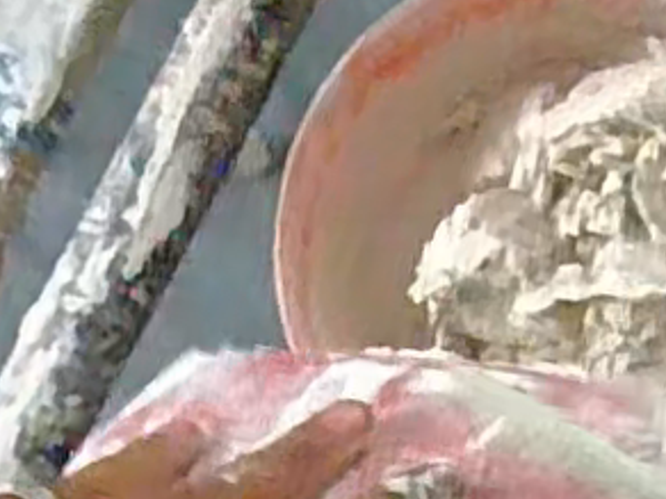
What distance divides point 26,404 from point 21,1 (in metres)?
0.157

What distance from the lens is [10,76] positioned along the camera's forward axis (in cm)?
55.1

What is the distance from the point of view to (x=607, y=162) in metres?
0.443

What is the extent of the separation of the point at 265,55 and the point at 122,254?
94 mm

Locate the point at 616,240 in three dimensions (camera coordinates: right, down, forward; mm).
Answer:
(93, -3, 441)

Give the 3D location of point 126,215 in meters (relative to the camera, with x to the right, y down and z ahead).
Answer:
(-0.078, -0.013, 0.533)

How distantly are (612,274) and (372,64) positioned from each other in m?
0.106

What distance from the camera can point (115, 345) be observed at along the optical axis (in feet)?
1.769

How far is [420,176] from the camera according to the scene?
50.1cm

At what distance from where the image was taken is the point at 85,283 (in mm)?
534

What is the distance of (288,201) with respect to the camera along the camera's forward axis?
17.80 inches

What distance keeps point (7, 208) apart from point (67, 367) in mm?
71

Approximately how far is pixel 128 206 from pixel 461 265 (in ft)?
0.501

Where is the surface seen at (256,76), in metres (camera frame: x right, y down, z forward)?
(-0.029, -0.067, 0.539)

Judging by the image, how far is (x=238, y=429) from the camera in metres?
0.363

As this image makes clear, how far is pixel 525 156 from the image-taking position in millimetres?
458

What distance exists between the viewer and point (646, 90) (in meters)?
0.428
